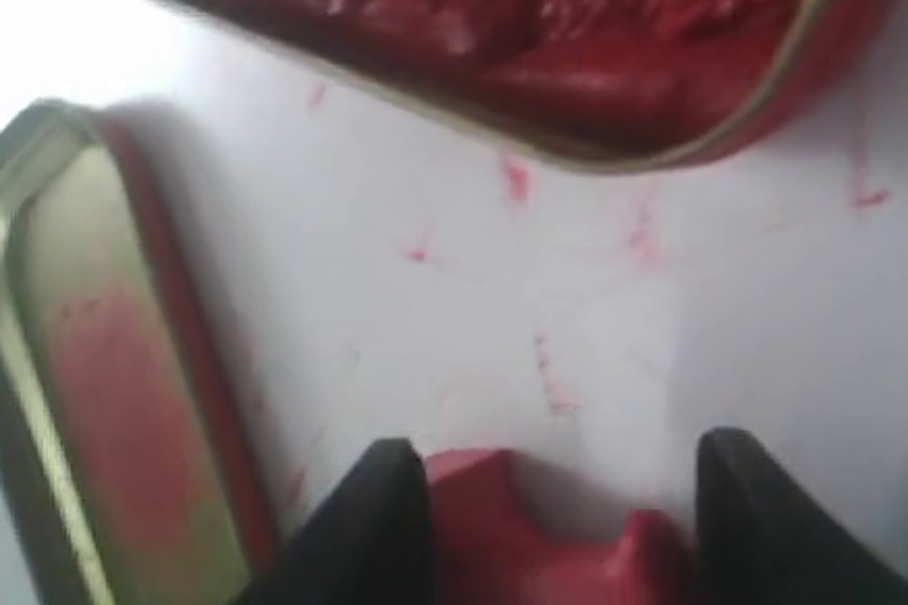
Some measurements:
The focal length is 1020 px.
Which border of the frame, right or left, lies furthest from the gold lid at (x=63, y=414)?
right
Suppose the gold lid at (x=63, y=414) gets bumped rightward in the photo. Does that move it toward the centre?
yes
